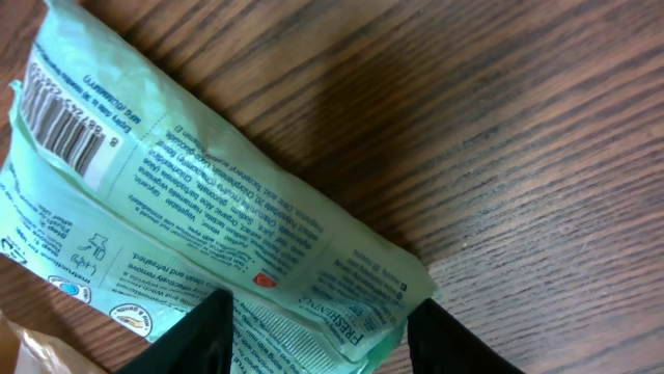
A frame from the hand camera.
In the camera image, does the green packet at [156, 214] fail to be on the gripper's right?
yes

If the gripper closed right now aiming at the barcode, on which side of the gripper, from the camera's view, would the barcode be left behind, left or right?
left

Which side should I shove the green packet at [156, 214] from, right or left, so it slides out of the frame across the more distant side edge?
left

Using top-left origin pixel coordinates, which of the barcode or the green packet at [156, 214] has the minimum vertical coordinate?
the barcode

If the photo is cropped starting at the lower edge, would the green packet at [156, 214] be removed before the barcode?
yes

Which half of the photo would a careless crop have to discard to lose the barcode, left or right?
left

